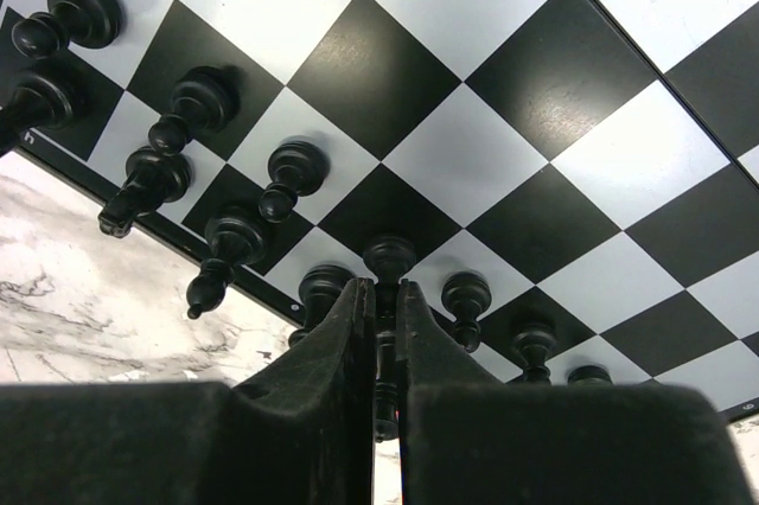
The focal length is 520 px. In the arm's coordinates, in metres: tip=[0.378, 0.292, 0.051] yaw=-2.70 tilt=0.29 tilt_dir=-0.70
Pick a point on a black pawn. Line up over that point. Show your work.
Black pawn: pixel (81, 19)
Spot straight below the gripper: (394, 268)
Gap right in the picture: about -0.069 m
Gap up in the picture: about 0.074 m
Picture right, in the arm's axes = (cos(yaw), sin(yaw)) = (cos(-2.70), sin(-2.70)) = (-0.904, -0.427)
Picture up, in the arm's axes = (-sin(yaw), cos(yaw)) = (0.427, -0.904)
Move = gap right * picture right + gap up * picture up = -0.069 * (-0.904, -0.427) + 0.074 * (0.427, -0.904) = (0.094, -0.037) m
New position = tip + move = (0.378, 0.292) + (0.094, -0.037) = (0.472, 0.255) m
Distance to move = sqrt(0.094^2 + (-0.037)^2) = 0.101 m
Already lined up (within 0.02 m)? 0.101 >= 0.02, so no
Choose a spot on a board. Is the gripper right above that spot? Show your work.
Board: pixel (598, 110)
Spot straight below the gripper: (394, 268)
Gap right in the picture: about 0.051 m
Gap up in the picture: about 0.051 m
Picture right, in the arm's axes = (cos(yaw), sin(yaw)) = (cos(-2.70), sin(-2.70)) = (-0.904, -0.427)
Picture up, in the arm's axes = (-sin(yaw), cos(yaw)) = (0.427, -0.904)
Move = gap right * picture right + gap up * picture up = 0.051 * (-0.904, -0.427) + 0.051 * (0.427, -0.904) = (-0.024, -0.068) m
New position = tip + move = (0.378, 0.292) + (-0.024, -0.068) = (0.354, 0.224) m
Distance to move = sqrt((-0.024)^2 + (-0.068)^2) = 0.072 m
Lined up (within 0.02 m)? 0.072 >= 0.02, so no
